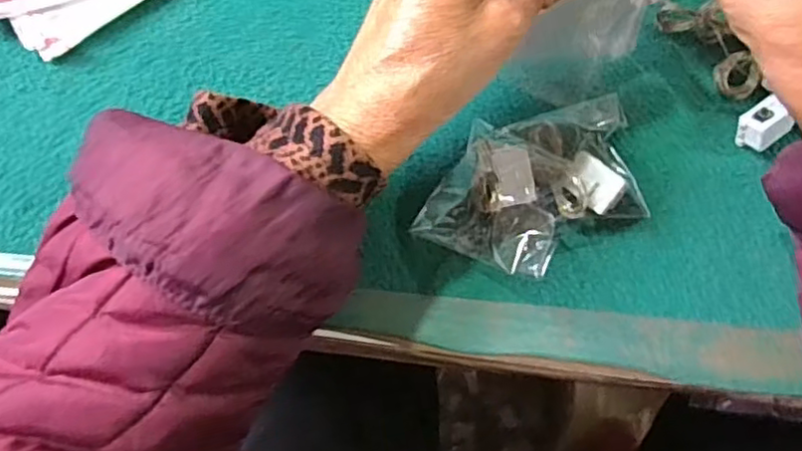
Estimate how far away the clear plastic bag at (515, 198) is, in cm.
29.7
